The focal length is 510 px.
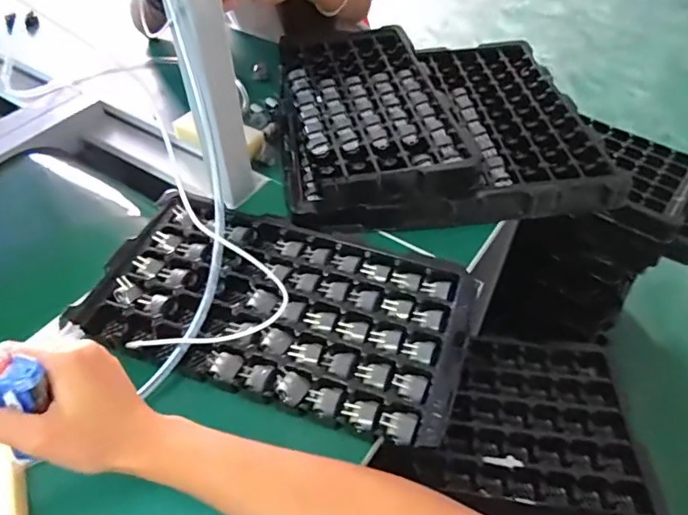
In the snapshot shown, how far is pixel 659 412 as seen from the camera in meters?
1.31

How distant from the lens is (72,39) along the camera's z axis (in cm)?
101.5

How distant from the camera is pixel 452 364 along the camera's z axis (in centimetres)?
47.5

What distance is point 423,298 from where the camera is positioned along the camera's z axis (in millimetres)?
509

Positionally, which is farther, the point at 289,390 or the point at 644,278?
the point at 644,278

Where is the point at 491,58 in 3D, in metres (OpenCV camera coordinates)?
(0.233, -0.315, 0.820)

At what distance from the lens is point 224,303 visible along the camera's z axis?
0.50 m

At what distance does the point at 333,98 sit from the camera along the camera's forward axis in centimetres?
69.8

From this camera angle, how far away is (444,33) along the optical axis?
102.03 inches

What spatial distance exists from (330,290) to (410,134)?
0.798 ft

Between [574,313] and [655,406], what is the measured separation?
0.61 m

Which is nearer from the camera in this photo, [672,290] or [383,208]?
[383,208]

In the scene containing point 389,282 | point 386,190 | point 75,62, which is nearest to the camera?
point 389,282

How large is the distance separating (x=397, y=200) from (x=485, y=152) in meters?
0.16

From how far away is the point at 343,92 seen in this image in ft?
2.33

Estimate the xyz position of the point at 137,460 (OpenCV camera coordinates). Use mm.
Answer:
(-146, 143, 355)

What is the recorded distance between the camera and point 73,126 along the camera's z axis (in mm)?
767

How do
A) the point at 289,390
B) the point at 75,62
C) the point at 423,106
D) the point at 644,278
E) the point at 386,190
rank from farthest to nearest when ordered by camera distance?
1. the point at 644,278
2. the point at 75,62
3. the point at 423,106
4. the point at 386,190
5. the point at 289,390

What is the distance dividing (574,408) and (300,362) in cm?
32.9

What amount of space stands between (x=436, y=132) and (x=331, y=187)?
17.4cm

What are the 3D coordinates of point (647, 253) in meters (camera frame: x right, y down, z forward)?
(0.437, -0.006, 0.754)

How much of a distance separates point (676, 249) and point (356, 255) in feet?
1.56

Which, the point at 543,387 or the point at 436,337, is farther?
the point at 543,387
